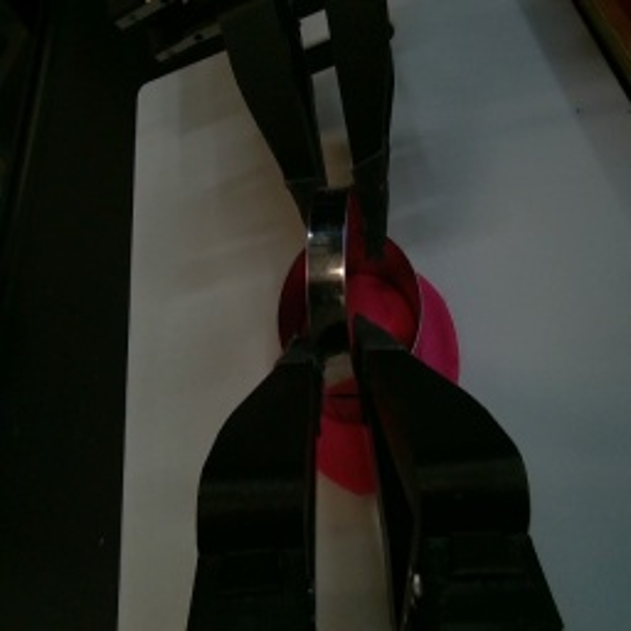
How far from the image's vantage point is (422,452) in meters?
0.076

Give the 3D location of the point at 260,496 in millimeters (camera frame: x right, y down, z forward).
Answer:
(-10, 25, 71)

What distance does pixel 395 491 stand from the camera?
0.359 feet

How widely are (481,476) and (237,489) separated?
0.045m

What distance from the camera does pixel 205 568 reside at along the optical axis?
0.226ft

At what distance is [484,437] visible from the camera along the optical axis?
0.256ft

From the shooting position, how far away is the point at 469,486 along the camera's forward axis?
7.1 cm

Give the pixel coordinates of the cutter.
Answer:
[324, 247]

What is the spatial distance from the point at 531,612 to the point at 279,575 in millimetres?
42

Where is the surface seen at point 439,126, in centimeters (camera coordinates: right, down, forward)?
(7.3, -8.3, 22.4)

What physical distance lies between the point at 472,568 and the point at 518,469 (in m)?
0.017

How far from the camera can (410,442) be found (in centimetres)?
7.9

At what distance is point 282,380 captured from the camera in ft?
0.361

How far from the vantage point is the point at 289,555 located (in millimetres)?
70
